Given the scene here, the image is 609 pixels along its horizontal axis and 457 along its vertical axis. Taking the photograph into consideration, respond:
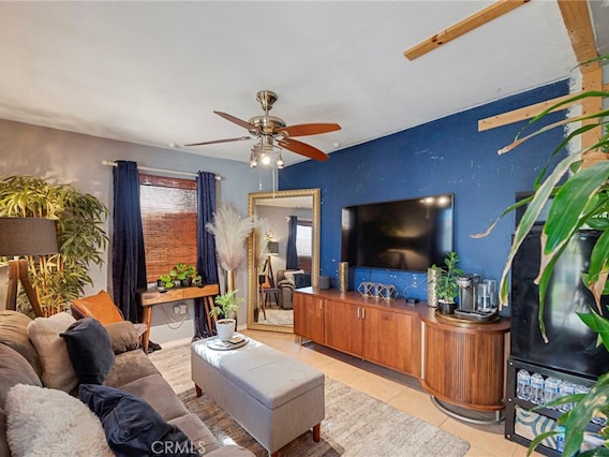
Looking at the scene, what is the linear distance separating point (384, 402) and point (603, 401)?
2.21 m

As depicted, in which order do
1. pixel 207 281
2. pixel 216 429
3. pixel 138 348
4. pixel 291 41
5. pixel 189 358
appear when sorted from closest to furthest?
pixel 291 41, pixel 216 429, pixel 138 348, pixel 189 358, pixel 207 281

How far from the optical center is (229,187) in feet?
14.4

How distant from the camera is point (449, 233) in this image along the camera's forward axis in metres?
2.75

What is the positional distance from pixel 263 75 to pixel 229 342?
2.13 m

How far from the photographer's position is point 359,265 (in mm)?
3463

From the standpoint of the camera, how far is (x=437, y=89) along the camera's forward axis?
91.1 inches

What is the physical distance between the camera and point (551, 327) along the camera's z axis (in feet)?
6.03

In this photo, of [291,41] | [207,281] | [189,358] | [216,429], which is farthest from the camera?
[207,281]

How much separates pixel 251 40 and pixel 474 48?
139 centimetres

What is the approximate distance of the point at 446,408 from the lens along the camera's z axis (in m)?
2.37

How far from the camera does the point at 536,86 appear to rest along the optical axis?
2287 millimetres

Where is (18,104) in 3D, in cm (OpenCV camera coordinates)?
(-256, -111, 250)

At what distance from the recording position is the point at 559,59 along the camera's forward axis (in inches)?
76.8

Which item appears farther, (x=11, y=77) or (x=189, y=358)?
(x=189, y=358)

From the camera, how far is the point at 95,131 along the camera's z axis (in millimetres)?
3153

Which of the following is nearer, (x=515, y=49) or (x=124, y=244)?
(x=515, y=49)

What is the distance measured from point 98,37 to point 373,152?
2.71 metres

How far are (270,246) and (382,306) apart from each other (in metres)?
1.99

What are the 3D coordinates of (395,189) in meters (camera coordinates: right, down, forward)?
(1.01, -0.44, 3.22)

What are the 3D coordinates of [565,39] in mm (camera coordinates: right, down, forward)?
(1571, -1141, 1751)

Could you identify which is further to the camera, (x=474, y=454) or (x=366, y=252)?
(x=366, y=252)

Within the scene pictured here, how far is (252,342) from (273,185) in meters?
2.78
